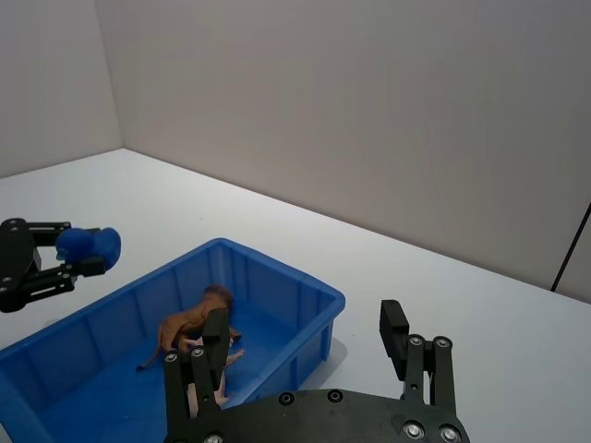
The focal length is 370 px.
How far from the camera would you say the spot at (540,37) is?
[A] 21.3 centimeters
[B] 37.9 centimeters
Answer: [B]
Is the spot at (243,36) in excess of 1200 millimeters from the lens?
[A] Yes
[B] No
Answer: [B]
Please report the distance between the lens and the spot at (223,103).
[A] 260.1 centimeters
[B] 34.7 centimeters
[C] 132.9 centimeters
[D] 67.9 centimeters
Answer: [D]
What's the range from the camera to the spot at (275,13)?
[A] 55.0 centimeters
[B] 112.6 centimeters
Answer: [A]
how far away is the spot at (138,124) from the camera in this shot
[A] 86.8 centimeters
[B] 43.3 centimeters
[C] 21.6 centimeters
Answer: [A]
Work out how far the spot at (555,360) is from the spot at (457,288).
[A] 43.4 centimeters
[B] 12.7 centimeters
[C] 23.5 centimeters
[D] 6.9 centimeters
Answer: [B]
